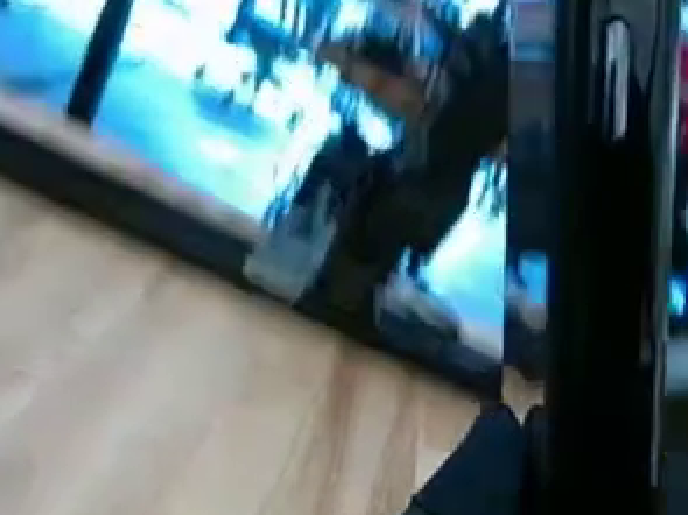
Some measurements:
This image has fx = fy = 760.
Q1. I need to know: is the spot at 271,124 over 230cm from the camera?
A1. yes

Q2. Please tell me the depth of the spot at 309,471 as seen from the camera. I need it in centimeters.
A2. 46.4cm

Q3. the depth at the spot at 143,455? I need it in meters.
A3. 0.424m

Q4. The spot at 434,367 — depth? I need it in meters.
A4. 0.640m

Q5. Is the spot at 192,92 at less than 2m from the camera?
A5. no

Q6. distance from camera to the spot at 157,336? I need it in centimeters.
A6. 53.6cm

